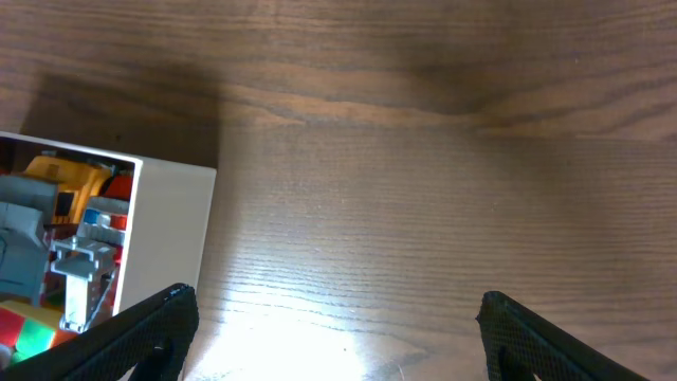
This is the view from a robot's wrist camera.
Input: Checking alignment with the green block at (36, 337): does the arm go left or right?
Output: left
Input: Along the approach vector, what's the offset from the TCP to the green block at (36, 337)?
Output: around 4.0 in
